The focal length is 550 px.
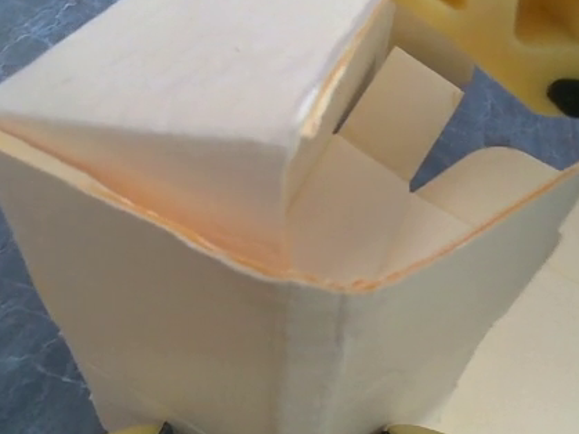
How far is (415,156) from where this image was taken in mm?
240

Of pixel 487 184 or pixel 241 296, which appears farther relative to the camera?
pixel 487 184

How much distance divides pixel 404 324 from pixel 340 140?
0.172 m

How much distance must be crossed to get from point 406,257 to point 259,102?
0.159 metres

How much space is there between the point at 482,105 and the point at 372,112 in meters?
0.069

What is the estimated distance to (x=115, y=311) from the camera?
7.3 centimetres

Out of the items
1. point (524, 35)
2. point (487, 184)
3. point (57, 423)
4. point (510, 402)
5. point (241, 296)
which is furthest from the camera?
point (487, 184)

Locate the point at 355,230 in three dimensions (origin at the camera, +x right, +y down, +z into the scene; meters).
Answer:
(0.025, 0.005, 0.206)

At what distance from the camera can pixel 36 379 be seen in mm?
138

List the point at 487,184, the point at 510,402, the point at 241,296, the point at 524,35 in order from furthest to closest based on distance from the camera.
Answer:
the point at 487,184, the point at 510,402, the point at 524,35, the point at 241,296

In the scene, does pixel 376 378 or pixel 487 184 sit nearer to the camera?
pixel 376 378

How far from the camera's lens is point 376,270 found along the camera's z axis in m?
0.196

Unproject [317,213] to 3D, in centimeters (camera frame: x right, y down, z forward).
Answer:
(1.0, -0.1, 20.6)

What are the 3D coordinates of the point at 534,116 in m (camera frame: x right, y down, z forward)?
(0.128, -0.052, 0.290)

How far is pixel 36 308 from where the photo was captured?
149mm

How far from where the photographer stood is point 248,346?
6.1 cm

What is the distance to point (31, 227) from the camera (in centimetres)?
6.8

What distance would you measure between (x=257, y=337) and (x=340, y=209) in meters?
0.153

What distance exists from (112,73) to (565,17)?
0.065 metres

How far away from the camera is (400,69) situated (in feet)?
0.886

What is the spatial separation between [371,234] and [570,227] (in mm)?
99

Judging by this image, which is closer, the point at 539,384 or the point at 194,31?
the point at 194,31

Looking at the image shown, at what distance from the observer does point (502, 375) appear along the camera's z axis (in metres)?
0.183
